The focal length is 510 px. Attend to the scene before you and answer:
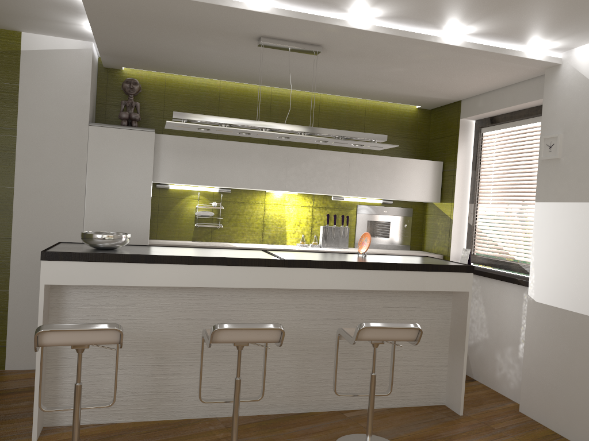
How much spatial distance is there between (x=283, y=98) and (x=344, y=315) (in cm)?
248

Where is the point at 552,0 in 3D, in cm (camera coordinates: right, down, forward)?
(147, -125, 290)

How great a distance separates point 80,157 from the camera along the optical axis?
14.0 ft

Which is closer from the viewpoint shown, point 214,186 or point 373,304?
point 373,304

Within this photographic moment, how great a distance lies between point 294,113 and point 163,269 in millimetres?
2633

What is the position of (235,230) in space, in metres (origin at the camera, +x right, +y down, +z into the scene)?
(-0.59, 0.10, 5.13)

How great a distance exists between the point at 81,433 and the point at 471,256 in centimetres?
378

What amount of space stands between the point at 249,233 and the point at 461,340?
7.51ft

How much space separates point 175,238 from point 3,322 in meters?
1.60

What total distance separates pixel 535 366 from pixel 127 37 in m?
3.93

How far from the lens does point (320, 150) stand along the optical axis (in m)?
4.99

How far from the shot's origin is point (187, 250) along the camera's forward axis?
3.61 m

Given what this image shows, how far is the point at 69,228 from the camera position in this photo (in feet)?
14.0

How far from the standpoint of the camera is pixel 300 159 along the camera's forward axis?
494cm

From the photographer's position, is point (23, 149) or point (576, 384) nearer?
point (576, 384)

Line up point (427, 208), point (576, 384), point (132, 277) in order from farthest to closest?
point (427, 208) → point (576, 384) → point (132, 277)

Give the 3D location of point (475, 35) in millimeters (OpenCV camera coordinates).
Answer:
(1258, -1282, 3537)

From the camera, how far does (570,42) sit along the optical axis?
354 centimetres

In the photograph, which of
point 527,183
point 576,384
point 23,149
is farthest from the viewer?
point 527,183

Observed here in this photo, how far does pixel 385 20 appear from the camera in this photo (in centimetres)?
337

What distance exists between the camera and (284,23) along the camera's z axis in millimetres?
3297

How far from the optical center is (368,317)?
150 inches

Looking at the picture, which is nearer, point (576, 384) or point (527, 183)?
point (576, 384)
